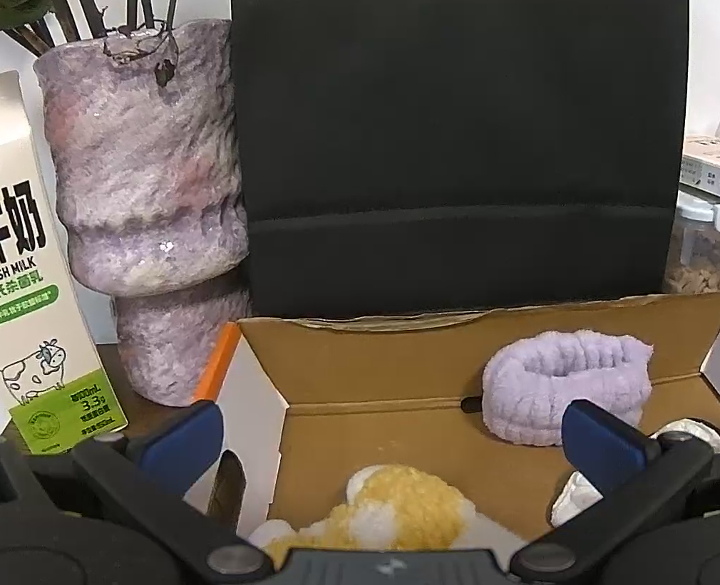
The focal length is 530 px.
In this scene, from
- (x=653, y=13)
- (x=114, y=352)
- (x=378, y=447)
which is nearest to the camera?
(x=653, y=13)

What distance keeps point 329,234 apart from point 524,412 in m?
0.141

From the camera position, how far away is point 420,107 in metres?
0.264

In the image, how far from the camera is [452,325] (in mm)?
300

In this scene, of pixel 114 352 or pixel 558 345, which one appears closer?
pixel 558 345

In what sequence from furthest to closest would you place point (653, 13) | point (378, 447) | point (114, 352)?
point (114, 352)
point (378, 447)
point (653, 13)

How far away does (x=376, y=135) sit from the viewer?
270 millimetres

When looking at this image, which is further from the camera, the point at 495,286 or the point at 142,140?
the point at 495,286

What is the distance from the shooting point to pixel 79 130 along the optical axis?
9.63 inches

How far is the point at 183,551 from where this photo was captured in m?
0.063

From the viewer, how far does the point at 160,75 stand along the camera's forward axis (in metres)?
0.241

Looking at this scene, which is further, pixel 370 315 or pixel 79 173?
pixel 370 315

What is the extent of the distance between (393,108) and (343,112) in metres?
0.026

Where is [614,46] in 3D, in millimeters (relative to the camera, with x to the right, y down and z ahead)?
(135, -131, 239)

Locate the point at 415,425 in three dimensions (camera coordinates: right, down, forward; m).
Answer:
(0.033, 0.081, 0.315)

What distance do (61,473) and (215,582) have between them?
0.045 metres

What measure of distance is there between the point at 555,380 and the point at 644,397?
0.193ft

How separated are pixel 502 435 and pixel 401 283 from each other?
0.105 meters

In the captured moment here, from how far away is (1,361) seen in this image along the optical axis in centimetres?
25.9

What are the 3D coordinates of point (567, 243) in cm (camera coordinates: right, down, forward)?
(12.0, -2.8, 29.2)

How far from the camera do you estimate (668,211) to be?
0.279 meters

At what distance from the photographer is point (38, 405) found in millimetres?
281

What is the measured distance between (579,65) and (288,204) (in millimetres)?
175
